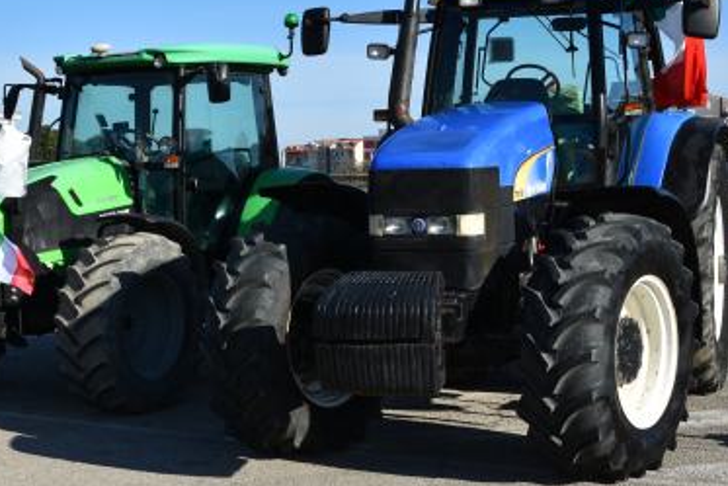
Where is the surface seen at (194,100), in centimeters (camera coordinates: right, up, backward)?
(-124, 104, -1045)

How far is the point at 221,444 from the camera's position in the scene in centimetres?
846

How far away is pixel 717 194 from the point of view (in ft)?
32.5

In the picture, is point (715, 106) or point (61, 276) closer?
point (61, 276)

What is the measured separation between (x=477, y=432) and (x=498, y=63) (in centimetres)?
225

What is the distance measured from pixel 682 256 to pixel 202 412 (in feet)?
11.5

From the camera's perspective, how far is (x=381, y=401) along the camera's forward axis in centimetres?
909

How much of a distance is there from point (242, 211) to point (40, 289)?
57.7 inches

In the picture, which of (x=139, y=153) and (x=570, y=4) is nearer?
(x=570, y=4)

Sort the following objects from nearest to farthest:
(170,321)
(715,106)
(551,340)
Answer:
1. (551,340)
2. (170,321)
3. (715,106)

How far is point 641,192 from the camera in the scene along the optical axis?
26.5 ft

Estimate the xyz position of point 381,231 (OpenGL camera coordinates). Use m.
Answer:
(0.09, 0.06, -7.43)

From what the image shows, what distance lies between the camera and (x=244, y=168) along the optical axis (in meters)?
10.8

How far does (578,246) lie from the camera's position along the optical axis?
7.11 metres

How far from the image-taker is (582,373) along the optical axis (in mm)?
6806

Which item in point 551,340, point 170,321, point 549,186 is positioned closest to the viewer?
point 551,340

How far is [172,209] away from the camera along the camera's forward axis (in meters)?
10.3

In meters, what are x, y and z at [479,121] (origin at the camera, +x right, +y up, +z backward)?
(0.62, 0.65, -7.76)

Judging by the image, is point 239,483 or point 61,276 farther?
point 61,276

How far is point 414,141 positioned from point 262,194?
5.36 feet

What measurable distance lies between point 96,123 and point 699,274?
14.9 feet

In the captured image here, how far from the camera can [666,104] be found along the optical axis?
31.1 feet

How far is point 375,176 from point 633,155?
199 centimetres
